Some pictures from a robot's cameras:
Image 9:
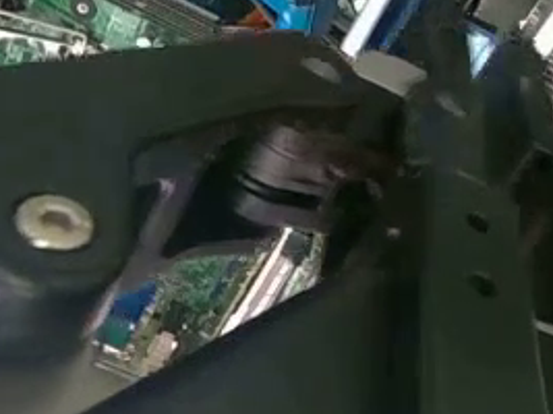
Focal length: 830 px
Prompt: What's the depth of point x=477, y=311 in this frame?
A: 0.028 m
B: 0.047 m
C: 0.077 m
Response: C

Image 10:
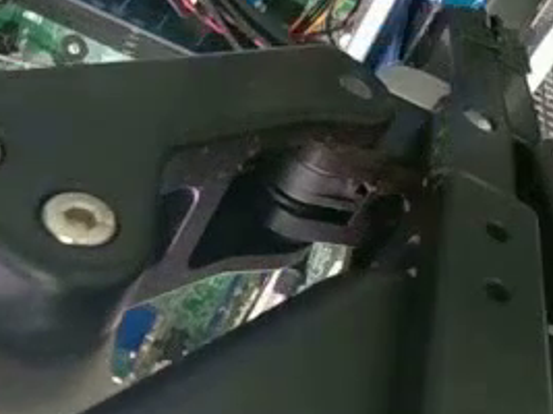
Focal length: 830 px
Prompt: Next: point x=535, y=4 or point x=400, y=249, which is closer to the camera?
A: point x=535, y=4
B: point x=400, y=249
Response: B

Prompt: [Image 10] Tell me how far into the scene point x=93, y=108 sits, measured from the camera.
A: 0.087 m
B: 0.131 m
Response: A

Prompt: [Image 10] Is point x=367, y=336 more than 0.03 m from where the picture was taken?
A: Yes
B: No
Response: A

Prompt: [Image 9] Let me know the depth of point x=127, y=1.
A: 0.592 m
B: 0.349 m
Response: B

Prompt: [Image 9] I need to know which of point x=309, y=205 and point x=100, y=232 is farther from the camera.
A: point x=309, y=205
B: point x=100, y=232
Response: A

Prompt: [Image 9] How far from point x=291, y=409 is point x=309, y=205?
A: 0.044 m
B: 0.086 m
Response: A

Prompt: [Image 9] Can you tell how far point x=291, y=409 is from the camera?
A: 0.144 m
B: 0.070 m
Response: B

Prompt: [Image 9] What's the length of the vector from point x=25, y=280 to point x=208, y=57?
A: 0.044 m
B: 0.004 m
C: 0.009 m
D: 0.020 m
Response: A

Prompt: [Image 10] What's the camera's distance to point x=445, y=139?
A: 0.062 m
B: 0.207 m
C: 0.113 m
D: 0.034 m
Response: C

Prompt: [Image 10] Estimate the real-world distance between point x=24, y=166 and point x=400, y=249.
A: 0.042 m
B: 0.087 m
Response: A

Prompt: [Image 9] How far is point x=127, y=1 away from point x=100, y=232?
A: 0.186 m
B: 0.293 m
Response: B

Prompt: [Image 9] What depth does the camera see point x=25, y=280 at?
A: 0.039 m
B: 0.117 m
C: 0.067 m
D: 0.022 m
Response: C

